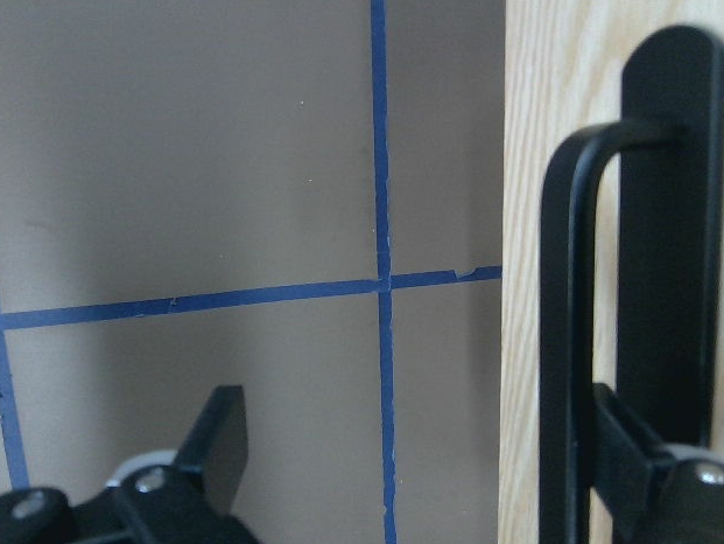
**Question:** Tell me how far into the scene the surface at (148, 189) sits, measured from the camera. Reply in plain English.
**Answer:** Depth: 32.8 centimetres.

**Question:** Tell me whether the surface at (444, 221) is closer to the camera than the surface at (131, 152). True or false?
**Answer:** False

**Question:** Compare the depth of the surface at (410, 165) and the surface at (135, 124). Which is farther? Reply in plain English.
**Answer:** The surface at (410, 165), I'd say.

**Question:** Give me the direct distance from the surface at (444, 221) to the surface at (148, 189). Reply in plain English.
**Answer:** My estimate is 19.5 centimetres.

**Question:** camera to the surface at (261, 50) distance pls
Reply in plain English.
**Answer:** The depth is 33.2 centimetres.

**Question:** Work out how far the surface at (392, 474) is from the camera's viewpoint. Reply in plain English.
**Answer:** The camera is 41.1 centimetres from the surface at (392, 474).

